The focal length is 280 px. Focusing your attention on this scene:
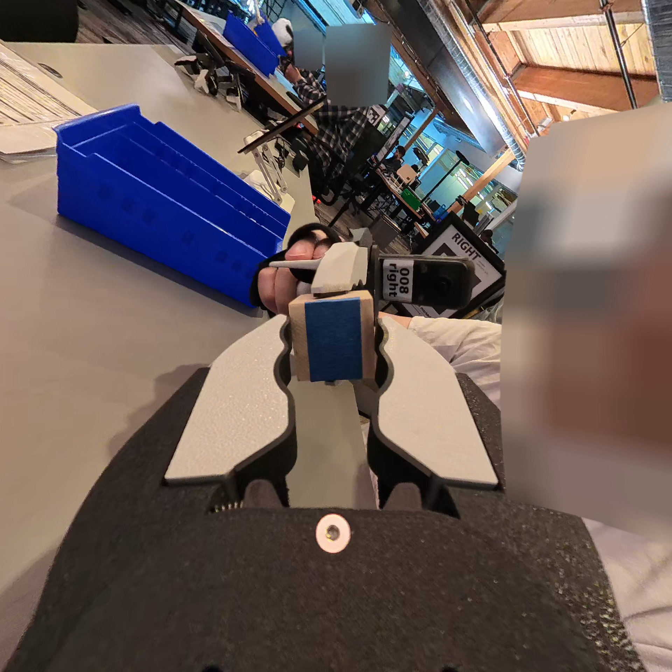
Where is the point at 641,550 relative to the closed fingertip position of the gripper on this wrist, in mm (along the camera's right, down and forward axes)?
(270, 197, 103)

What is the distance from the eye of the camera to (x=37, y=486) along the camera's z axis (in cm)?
19.9

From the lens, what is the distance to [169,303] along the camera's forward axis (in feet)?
1.208

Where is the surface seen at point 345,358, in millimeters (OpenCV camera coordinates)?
(5, 11, 133)

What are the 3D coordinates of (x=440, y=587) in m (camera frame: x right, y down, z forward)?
(0.016, 0.039, 0.044)

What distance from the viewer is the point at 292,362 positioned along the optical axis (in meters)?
0.453

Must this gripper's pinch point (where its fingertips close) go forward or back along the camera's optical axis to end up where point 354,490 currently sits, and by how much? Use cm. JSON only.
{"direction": "forward", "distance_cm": 23.4}

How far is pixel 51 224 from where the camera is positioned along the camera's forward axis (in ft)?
1.075

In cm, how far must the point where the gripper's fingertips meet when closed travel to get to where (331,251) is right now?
4.3

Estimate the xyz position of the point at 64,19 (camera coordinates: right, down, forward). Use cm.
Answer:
(-84.9, -98.9, 88.1)

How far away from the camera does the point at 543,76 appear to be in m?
4.451

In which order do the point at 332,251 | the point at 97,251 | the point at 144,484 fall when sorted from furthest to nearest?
the point at 97,251 → the point at 332,251 → the point at 144,484

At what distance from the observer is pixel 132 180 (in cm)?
31.5

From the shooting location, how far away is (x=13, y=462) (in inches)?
7.79

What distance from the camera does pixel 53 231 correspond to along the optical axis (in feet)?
1.067

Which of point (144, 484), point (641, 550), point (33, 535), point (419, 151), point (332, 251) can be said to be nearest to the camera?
point (144, 484)

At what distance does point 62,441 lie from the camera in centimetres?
22.1

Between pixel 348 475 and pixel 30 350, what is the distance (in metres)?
0.362

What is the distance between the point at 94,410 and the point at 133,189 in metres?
0.245

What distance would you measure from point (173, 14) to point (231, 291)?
6.764 meters

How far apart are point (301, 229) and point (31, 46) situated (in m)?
0.853

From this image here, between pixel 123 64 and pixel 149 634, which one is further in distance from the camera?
pixel 123 64

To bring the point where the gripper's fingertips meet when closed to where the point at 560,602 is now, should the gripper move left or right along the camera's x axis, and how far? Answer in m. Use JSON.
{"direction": "right", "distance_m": 0.037}

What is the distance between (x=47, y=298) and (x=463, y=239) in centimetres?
83.9

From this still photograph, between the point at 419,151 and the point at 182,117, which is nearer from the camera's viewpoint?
the point at 182,117

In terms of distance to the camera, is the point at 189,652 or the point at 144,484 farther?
the point at 144,484

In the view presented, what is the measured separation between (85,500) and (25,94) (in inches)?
27.45
